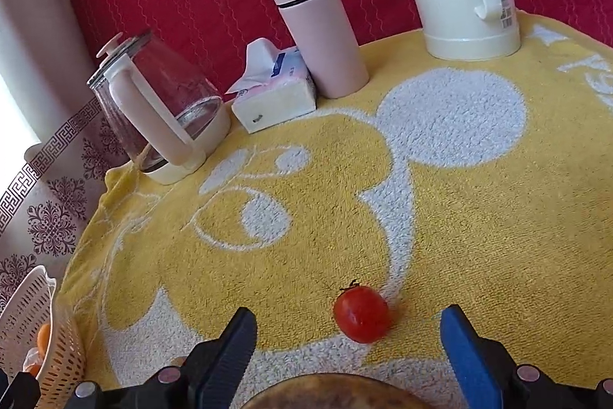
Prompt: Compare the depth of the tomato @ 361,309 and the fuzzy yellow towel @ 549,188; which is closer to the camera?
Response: The tomato is the nearer one.

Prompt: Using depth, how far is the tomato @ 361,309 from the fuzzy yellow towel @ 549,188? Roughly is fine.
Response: Approximately 14 centimeters.

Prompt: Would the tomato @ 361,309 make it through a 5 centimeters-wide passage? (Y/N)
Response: Y.

